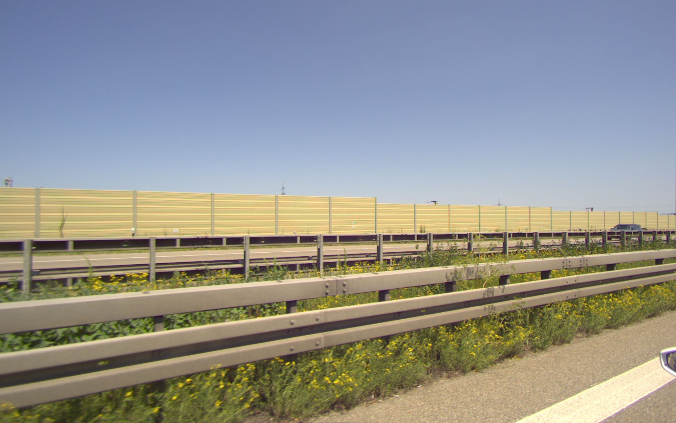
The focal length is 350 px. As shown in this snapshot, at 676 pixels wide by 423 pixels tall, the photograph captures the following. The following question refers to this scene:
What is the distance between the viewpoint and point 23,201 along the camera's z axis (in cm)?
2054

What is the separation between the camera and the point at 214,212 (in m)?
26.0

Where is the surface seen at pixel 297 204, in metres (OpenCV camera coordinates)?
(-3.64, -0.81, 29.46)

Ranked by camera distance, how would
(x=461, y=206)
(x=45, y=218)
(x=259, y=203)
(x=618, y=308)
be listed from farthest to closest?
(x=461, y=206) > (x=259, y=203) > (x=45, y=218) > (x=618, y=308)

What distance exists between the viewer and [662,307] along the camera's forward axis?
5811 mm

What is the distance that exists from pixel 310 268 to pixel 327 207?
2514 centimetres

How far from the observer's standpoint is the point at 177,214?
24.7m

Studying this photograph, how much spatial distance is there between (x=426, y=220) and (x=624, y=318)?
3223cm

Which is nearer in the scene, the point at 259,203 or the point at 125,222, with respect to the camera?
the point at 125,222

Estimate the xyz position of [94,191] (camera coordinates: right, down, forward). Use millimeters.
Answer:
(-15804, -1404, 22292)

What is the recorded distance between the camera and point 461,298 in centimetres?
375

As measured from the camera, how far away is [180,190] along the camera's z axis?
81.5ft

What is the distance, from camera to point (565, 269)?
19.3 ft

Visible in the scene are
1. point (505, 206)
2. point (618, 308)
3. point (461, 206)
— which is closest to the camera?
point (618, 308)

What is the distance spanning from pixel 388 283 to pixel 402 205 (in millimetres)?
32353

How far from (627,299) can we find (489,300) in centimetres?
298

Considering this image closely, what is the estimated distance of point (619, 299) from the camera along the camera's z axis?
494 cm

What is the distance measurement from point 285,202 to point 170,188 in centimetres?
868

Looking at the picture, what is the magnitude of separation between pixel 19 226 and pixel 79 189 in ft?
11.7

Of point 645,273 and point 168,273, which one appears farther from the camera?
point 645,273

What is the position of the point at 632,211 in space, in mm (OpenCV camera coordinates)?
(52008, -421, 61809)

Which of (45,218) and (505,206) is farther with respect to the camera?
(505,206)

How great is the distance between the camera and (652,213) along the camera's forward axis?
216ft
